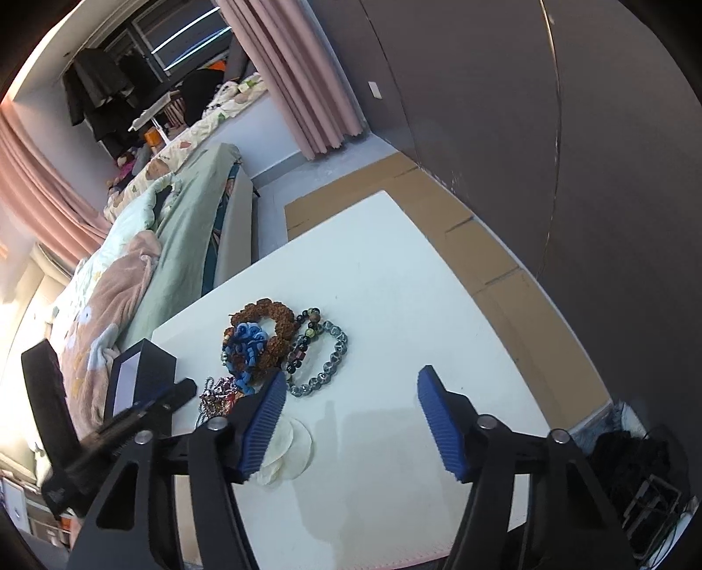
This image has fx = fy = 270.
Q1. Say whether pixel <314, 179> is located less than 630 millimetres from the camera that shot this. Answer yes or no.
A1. no

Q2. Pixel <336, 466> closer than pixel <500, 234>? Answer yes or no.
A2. yes

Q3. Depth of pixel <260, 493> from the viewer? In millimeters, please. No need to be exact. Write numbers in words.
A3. one hundred seventy-eight millimetres

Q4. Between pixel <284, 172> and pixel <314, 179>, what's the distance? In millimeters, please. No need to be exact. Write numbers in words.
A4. three hundred sixty-seven millimetres

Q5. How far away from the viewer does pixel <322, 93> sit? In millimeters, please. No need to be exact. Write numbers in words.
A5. one thousand two hundred eight millimetres

